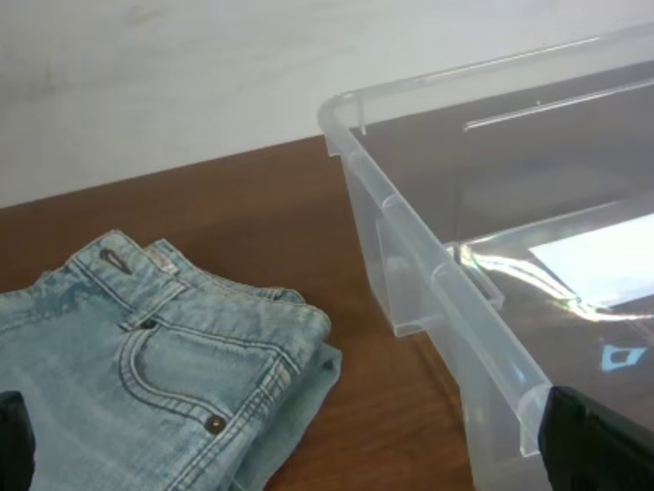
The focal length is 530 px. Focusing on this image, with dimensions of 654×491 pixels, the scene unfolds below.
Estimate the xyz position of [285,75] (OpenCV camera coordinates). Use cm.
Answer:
(-4.9, -19.4, 59.1)

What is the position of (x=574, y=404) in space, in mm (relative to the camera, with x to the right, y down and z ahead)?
(40, 26, 89)

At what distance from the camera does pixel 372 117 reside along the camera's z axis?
342mm

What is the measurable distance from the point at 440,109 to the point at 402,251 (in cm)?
15.9

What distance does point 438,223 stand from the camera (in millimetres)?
399

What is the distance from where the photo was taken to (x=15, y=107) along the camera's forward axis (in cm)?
54.4

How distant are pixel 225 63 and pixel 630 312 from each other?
0.452 metres

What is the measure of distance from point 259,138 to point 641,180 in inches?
15.44

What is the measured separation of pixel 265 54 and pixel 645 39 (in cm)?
36.1

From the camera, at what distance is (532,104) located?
366 millimetres

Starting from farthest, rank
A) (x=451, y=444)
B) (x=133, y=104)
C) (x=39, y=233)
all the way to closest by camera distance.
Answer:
(x=133, y=104) > (x=39, y=233) > (x=451, y=444)

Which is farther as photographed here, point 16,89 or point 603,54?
point 16,89

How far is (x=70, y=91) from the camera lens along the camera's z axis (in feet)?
1.801

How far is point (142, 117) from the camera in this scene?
22.87 inches

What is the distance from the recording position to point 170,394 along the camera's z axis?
0.875ft

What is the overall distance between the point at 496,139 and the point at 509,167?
26 millimetres

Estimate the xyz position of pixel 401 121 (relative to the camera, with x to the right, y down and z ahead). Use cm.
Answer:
(4.8, -8.2, 34.9)

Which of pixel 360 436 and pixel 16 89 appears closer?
pixel 360 436

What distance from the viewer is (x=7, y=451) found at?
0.277ft

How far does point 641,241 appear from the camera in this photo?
0.386m

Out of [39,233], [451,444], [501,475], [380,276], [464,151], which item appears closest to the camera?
[501,475]

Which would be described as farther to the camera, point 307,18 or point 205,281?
point 307,18

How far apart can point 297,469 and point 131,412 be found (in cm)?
9.1
